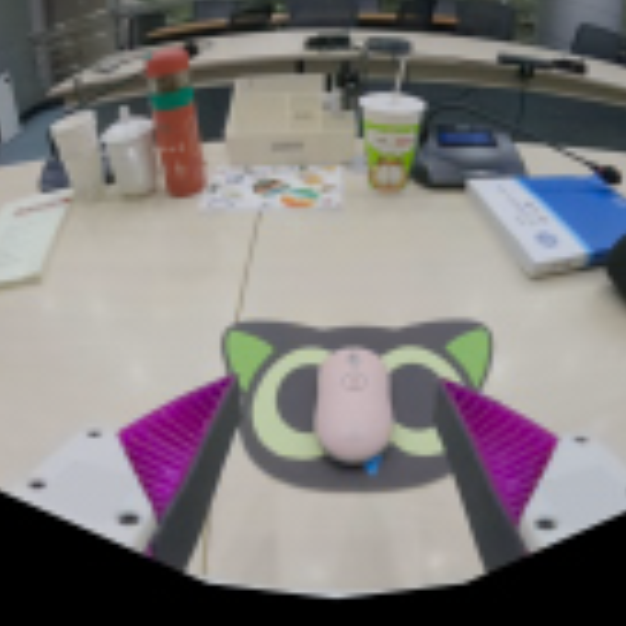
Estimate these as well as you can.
Please tell me the depth of the surface at (x=605, y=98) as seen from the camera.

~54.7 in

which is nearer, the surface at (x=333, y=434) or the surface at (x=384, y=6)

The surface at (x=333, y=434)

ok so the surface at (x=605, y=421) and the surface at (x=260, y=278), which one is further away from the camera in this shot

The surface at (x=260, y=278)

How far from the camera would you say the surface at (x=471, y=52) is?

~57.9 in

Under 20 in from the camera, the surface at (x=490, y=319)?

Yep

